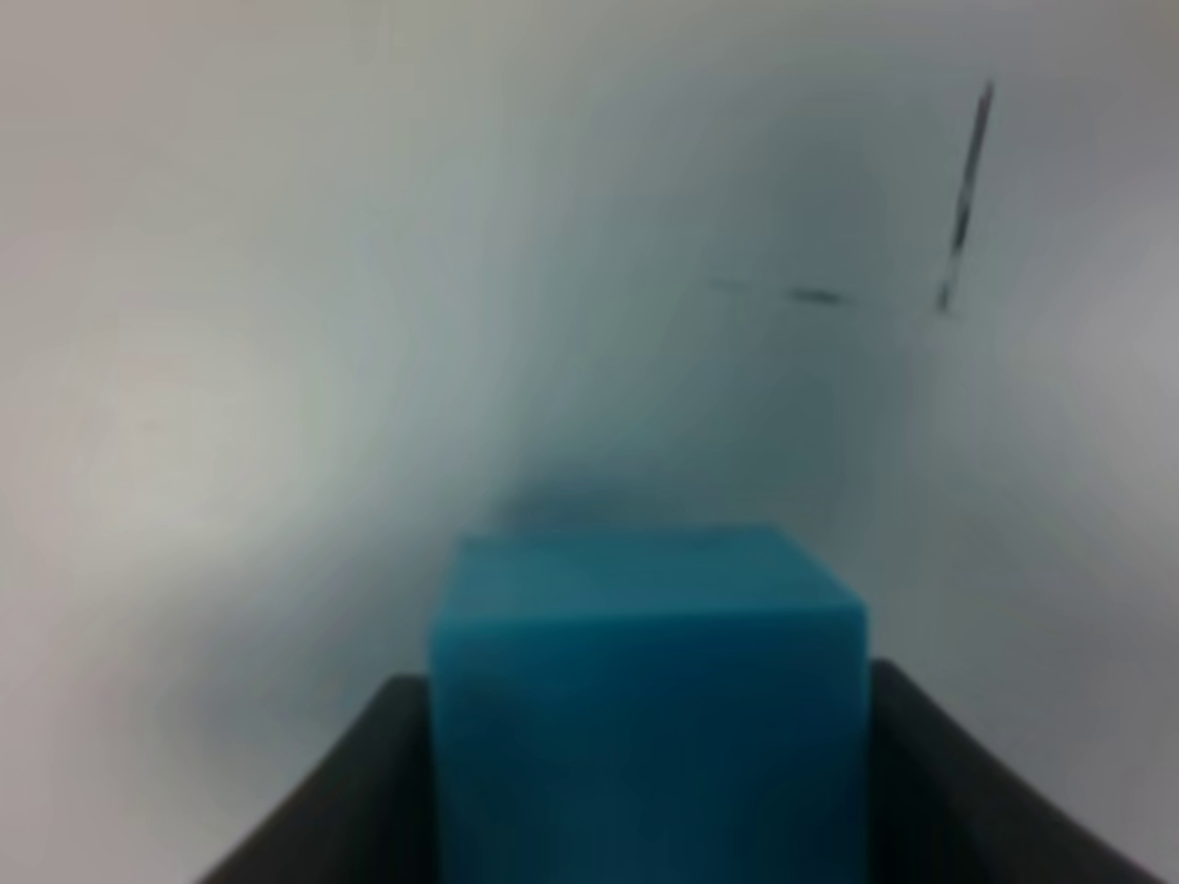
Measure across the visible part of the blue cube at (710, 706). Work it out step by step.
Physical span ≈ 4.7 cm
Edges: (431, 706), (868, 706)
Apparent span = 868 - 431 = 437 px
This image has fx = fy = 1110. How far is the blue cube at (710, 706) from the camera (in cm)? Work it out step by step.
Distance from the camera = focal length × physical span / apparent span = 1110 × 4.7 / 437 = 11.9 cm
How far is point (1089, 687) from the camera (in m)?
0.168
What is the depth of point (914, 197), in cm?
15.6
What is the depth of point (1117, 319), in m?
0.162
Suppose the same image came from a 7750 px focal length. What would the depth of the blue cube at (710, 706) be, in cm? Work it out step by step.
Distance from the camera = focal length × physical span / apparent span = 7750 × 4.7 / 437 = 83.4 cm
